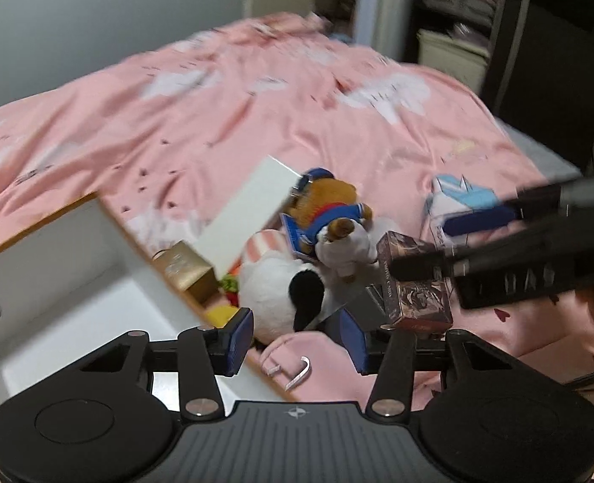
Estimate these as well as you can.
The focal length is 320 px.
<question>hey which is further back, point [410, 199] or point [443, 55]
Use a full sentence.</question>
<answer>Ranking point [410, 199] and point [443, 55] by depth, the farther comes out as point [443, 55].</answer>
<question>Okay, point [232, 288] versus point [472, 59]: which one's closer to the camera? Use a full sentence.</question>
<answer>The nearer to the camera, of point [232, 288] and point [472, 59], is point [232, 288].</answer>
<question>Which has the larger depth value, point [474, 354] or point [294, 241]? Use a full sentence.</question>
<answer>Of point [474, 354] and point [294, 241], the one with the larger depth is point [294, 241].</answer>
